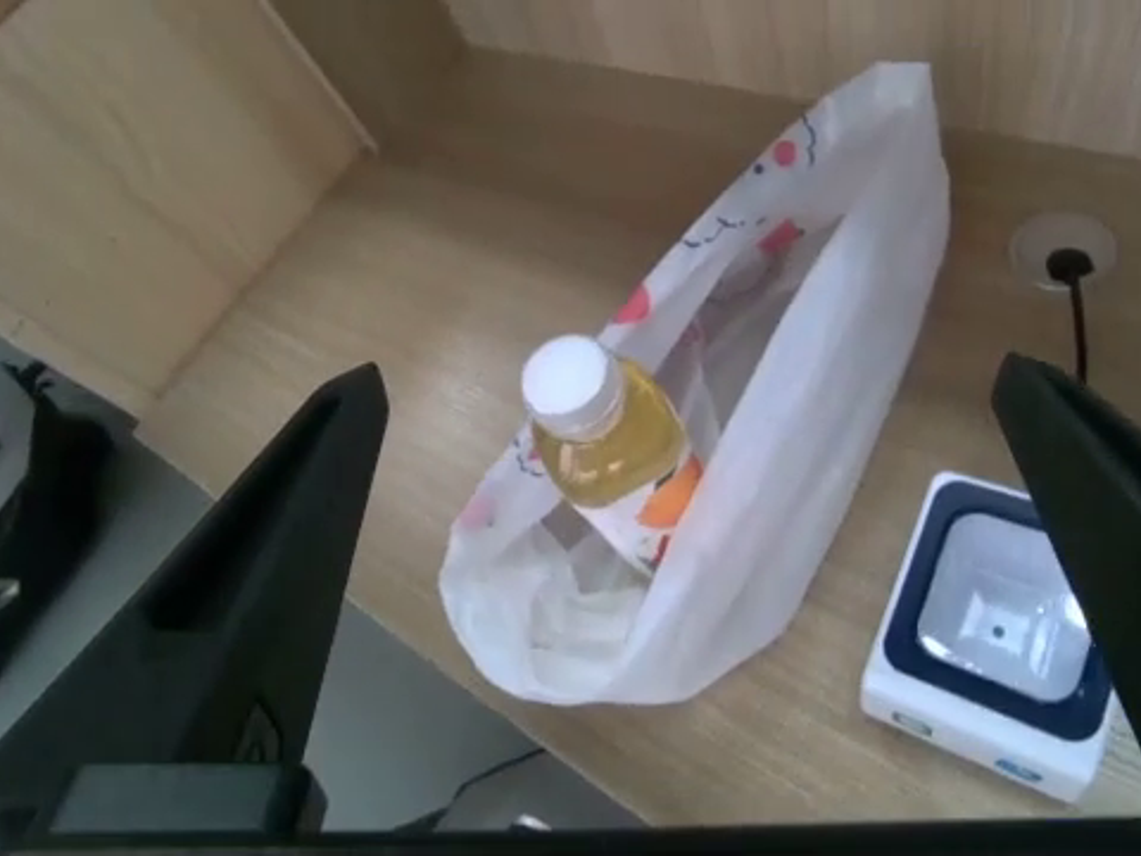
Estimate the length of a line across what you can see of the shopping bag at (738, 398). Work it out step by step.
Physical size ~ 15.3 cm
Edges: (626, 305), (851, 491)
Size in pixels = sqrt((851 - 626)**2 + (491 - 305)**2) = 292 px
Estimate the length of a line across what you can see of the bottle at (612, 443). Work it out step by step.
Physical size ~ 5.9 cm
Edges: (562, 490), (665, 395)
Size in pixels = sqrt((665 - 562)**2 + (490 - 395)**2) = 140 px
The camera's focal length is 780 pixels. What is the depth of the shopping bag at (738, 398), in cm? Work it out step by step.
Distance from the camera = focal length * physical size / size in pixels = 780 * 15.3 / 292 = 40.9 cm
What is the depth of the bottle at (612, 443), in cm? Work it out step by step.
Distance from the camera = focal length * physical size / size in pixels = 780 * 5.9 / 140 = 32.9 cm
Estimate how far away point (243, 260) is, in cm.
66.7
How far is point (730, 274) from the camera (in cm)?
44.8
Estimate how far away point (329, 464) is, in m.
0.095
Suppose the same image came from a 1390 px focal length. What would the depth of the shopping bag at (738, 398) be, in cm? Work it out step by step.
Distance from the camera = focal length * physical size / size in pixels = 1390 * 15.3 / 292 = 72.8 cm
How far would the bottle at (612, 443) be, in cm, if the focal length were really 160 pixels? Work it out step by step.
Distance from the camera = focal length * physical size / size in pixels = 160 * 5.9 / 140 = 6.7 cm
